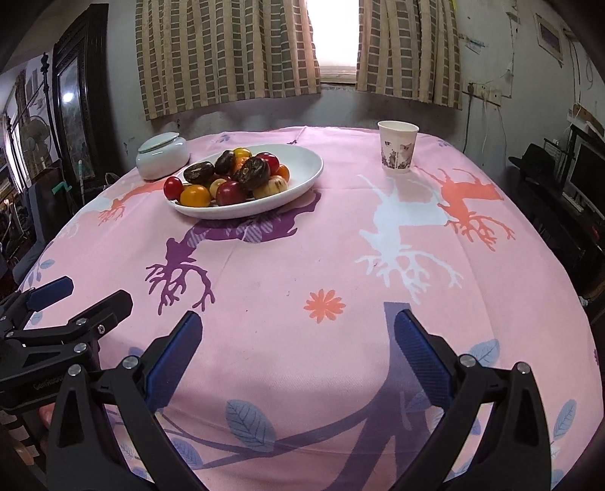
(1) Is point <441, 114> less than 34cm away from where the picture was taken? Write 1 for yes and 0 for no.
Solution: 0
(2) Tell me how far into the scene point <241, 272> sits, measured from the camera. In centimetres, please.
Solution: Around 22.0cm
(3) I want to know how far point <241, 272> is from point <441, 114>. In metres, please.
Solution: Around 1.112m
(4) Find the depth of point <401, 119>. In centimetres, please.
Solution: Around 87.1cm
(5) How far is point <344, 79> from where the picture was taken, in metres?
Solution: Around 0.807m
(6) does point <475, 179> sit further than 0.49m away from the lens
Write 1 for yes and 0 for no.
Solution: 0
